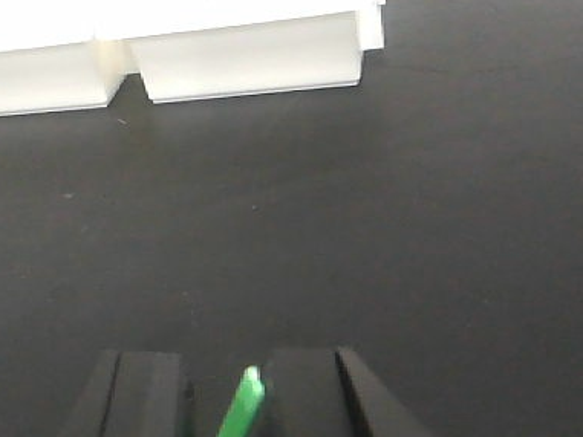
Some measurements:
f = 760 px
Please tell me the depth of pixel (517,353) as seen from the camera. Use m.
approx. 0.264 m
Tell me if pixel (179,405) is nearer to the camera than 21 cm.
yes
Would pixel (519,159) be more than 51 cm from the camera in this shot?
no
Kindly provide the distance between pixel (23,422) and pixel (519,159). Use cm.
approx. 24.2 cm
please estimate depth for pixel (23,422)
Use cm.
approx. 26.6 cm
